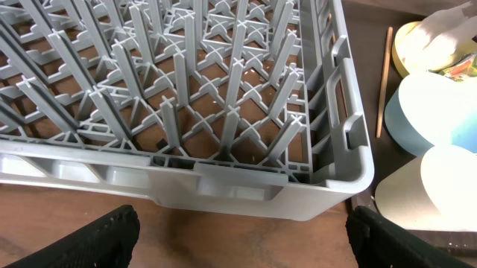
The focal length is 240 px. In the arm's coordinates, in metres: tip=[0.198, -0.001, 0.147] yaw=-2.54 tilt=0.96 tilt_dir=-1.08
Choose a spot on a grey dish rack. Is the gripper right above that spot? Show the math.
Grey dish rack: at (223, 175)
Going straight down, the gripper lands at: (213, 245)
Error right in the picture ≈ -0.001 m
Error up in the picture ≈ 0.037 m
Picture right, in the arm's axes = (cos(yaw), sin(yaw)) = (cos(-2.54), sin(-2.54)) = (-0.824, -0.566)
Picture up, in the arm's axes = (-sin(yaw), cos(yaw)) = (0.566, -0.824)
Move = error right × picture right + error up × picture up = -0.001 × (-0.824, -0.566) + 0.037 × (0.566, -0.824) = (0.022, -0.030) m
Target = tip + move = (0.198, -0.001) + (0.022, -0.030) = (0.220, -0.031) m
Length of the move = √(0.022² + (-0.030)²) = 0.037 m
Lined up (within 0.02 m)? 0.037 ≥ 0.02, so no
